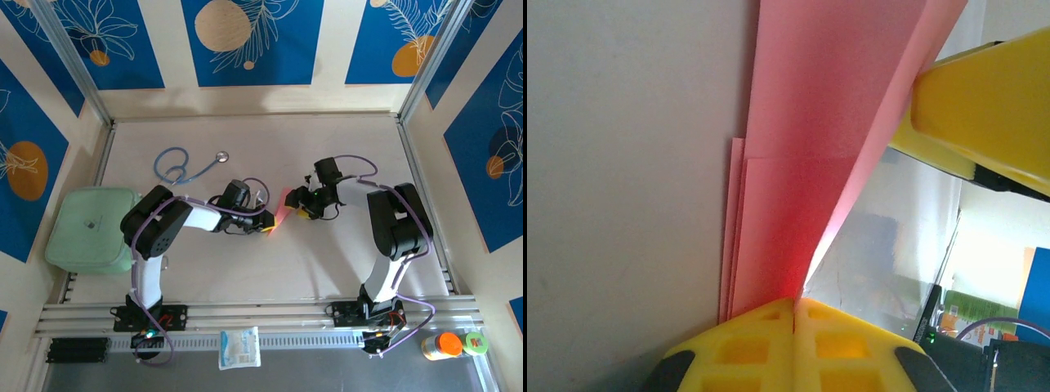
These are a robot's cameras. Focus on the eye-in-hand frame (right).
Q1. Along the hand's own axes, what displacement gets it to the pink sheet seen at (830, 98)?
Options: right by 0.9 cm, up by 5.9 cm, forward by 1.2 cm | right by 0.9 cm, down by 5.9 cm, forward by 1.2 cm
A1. right by 0.9 cm, up by 5.9 cm, forward by 1.2 cm

